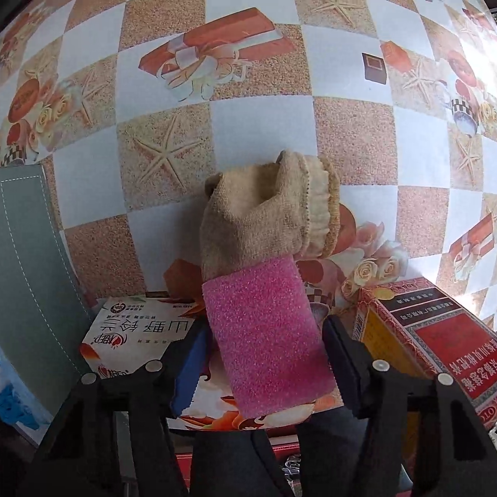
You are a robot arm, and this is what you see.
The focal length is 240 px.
How far into the scene is the pink sponge located at x=265, y=328, counting from the camera in meters? ~0.101 m
How much jaw opening does the pink sponge located at x=265, y=328 require in meters? ~0.045 m
